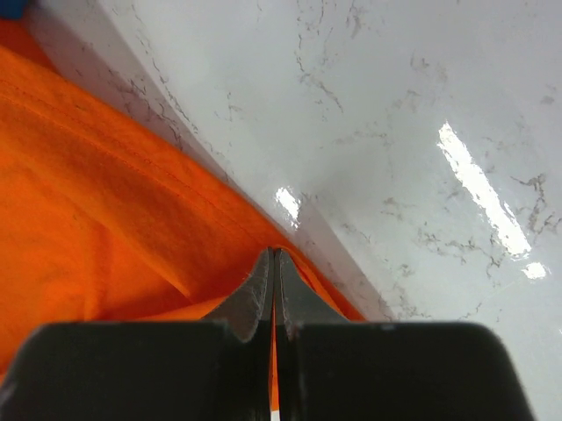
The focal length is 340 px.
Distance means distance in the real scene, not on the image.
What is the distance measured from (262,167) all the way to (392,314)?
0.322ft

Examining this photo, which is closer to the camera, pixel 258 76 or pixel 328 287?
pixel 258 76

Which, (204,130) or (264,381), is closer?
(264,381)

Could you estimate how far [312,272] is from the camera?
174mm

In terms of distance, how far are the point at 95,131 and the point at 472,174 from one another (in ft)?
0.549

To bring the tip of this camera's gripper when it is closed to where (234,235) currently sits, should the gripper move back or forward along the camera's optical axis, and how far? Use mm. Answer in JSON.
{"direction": "forward", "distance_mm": 28}

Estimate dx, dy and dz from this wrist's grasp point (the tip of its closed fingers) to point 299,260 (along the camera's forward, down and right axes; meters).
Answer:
(0.025, 0.004, 0.012)

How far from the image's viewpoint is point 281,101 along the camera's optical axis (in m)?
0.153

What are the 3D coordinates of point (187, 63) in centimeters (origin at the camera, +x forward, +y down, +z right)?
(16.1, -7.0, -4.3)

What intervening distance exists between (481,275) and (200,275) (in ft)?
0.440

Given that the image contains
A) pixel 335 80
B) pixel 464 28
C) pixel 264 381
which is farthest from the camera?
pixel 335 80

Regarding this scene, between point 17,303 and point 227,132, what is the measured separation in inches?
9.71

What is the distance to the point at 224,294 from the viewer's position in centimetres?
18.3

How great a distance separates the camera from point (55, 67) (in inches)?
7.32

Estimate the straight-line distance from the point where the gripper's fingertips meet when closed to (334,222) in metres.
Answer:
0.036

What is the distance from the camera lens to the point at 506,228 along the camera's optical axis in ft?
0.464

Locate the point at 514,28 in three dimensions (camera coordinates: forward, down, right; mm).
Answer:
(119, -64, 82)

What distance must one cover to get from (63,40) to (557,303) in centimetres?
26.8

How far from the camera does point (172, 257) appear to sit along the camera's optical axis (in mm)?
175

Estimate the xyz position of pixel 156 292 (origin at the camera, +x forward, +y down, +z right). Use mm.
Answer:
(215, 51, -77)

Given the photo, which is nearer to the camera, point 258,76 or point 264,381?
point 264,381

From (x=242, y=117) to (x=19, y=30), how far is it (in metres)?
0.127

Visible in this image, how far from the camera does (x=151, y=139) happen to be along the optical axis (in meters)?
0.166

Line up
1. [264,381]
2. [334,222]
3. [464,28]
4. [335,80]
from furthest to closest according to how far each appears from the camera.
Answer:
1. [334,222]
2. [335,80]
3. [464,28]
4. [264,381]

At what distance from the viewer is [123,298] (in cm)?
22.5

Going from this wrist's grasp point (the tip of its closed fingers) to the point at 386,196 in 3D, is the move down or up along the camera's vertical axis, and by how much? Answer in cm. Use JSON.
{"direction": "up", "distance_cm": 2.8}

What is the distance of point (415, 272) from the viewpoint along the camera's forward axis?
6.32 inches
